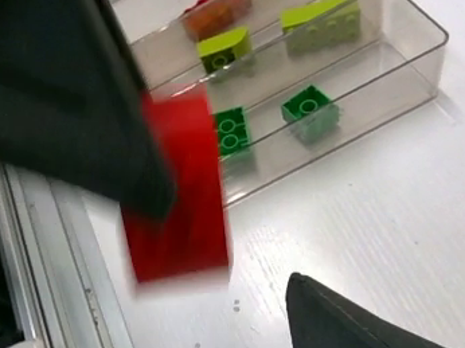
- If the image were rotated 180 degrees in its own plane, which side of the green brick @ (317, 125) would the red plastic brick @ (186, 243) be on, left or right?
- Right.
- Suppose the green brick @ (317, 125) stays put and the gripper edges right from the camera's view. Does the gap between them shrink?
- Yes.
- In a depth map from this camera where larger values mean farther, would the green brick @ (317, 125) have a smaller value than the red plastic brick @ (186, 243)?
- No.
- For a time-of-flight sensor at the lens, would the red plastic brick @ (186, 243) or the green brick @ (317, 125) return its echo earlier? Answer the red plastic brick @ (186, 243) or the green brick @ (317, 125).
- The red plastic brick.
